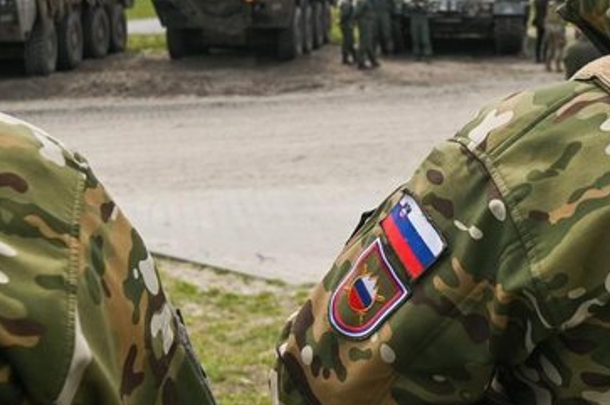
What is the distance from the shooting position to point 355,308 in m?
1.91

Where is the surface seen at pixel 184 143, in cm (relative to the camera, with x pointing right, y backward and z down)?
(-108, -1042, -53)

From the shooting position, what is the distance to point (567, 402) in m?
1.81

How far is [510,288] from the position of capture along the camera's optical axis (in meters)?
1.71

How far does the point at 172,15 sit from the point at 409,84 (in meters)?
4.00

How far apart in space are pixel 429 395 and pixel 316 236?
514cm

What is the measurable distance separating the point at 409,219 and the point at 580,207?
300 millimetres

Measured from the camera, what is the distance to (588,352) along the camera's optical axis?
176cm

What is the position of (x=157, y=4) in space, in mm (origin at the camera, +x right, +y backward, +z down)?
(-2102, -16473, -2833)

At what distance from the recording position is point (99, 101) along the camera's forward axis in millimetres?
13430

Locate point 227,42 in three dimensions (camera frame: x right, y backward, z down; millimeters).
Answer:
(-1135, -16959, -2356)

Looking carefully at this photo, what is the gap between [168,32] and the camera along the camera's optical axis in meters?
17.2

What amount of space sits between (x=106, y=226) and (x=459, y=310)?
1.81 ft

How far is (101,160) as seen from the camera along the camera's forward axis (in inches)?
381

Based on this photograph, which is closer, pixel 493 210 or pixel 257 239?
pixel 493 210

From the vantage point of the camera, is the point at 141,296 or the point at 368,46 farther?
the point at 368,46

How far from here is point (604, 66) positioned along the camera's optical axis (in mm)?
1786

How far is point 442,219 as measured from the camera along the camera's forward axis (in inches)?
71.2

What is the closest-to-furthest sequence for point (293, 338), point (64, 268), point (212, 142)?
point (64, 268)
point (293, 338)
point (212, 142)

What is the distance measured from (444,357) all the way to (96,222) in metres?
0.57

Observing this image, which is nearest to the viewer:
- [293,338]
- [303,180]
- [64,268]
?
[64,268]

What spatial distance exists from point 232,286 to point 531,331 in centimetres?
431

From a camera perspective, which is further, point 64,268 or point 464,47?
point 464,47
